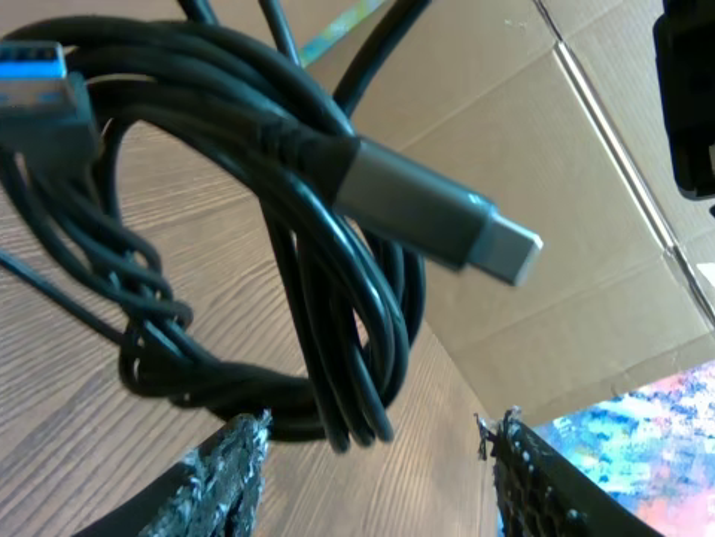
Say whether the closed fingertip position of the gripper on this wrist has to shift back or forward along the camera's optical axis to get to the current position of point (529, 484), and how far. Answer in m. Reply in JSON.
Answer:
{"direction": "back", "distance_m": 0.022}

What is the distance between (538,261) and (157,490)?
0.850m

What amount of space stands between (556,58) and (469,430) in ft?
2.088

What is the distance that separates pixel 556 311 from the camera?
2.815ft

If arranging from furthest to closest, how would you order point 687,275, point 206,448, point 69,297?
point 687,275
point 69,297
point 206,448

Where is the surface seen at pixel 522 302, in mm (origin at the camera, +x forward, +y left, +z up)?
(871, -302, -61)

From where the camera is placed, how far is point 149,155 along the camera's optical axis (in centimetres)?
52.9

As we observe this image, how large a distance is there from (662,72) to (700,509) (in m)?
1.091

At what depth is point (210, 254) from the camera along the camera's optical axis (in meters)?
0.531

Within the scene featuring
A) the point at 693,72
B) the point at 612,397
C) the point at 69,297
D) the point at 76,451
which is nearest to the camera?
the point at 693,72

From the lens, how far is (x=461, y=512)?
686mm

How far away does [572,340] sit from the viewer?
0.865 metres

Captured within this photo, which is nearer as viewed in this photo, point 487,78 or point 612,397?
point 487,78

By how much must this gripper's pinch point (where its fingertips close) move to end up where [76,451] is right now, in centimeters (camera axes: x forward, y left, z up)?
(23.2, 18.9, -8.6)

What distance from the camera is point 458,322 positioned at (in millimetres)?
924

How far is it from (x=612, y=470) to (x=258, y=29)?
101.0 cm

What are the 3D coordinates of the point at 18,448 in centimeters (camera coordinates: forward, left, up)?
(30.3, 20.5, -10.9)

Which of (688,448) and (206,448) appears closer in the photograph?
(206,448)

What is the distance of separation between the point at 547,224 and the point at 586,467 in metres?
0.519

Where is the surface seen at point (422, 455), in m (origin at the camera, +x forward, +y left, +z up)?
(0.679, -0.092, -0.264)

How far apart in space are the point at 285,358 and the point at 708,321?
72.0 centimetres

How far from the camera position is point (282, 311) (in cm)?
58.3

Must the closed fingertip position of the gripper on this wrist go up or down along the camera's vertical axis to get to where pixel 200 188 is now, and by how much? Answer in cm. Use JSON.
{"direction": "up", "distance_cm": 12.6}

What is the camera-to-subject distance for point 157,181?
521mm

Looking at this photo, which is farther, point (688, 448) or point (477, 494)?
point (688, 448)

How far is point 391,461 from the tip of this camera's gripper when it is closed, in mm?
559

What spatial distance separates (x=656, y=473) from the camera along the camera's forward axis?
2.995 ft
